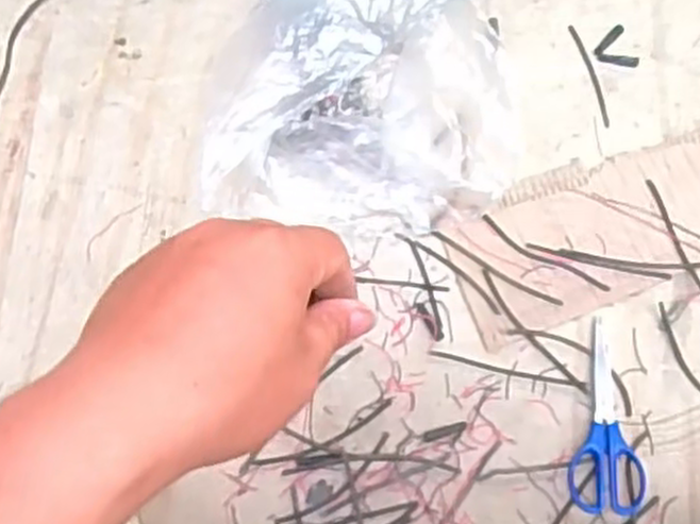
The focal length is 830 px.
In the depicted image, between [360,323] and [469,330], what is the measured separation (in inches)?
16.87

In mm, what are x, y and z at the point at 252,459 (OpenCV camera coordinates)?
(-84, 171, 725)

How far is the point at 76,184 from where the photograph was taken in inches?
31.84

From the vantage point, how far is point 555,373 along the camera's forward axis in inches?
28.81

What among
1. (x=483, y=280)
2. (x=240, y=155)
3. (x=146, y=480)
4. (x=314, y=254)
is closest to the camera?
(x=146, y=480)

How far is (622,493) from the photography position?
2.282 ft

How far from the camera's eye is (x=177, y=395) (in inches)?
9.67

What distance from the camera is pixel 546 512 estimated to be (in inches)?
27.55

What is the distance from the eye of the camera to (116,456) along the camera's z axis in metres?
0.233

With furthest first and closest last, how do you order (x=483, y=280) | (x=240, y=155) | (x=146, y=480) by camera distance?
(x=483, y=280)
(x=240, y=155)
(x=146, y=480)

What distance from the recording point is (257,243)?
10.99 inches

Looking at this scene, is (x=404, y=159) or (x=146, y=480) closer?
(x=146, y=480)

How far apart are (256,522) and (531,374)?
27.1cm

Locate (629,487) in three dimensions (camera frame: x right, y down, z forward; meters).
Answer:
(0.237, 0.192, 0.696)

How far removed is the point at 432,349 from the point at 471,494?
0.425 feet

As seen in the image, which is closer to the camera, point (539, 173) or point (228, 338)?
point (228, 338)

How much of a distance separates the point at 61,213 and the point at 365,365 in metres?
0.325

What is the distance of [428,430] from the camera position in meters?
0.725

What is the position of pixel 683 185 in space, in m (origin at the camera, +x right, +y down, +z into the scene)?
(0.313, -0.072, 0.763)

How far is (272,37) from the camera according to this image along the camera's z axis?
685mm

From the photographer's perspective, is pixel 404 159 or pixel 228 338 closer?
pixel 228 338

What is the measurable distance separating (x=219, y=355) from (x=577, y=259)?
21.95 inches

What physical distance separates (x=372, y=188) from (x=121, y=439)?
54.4cm
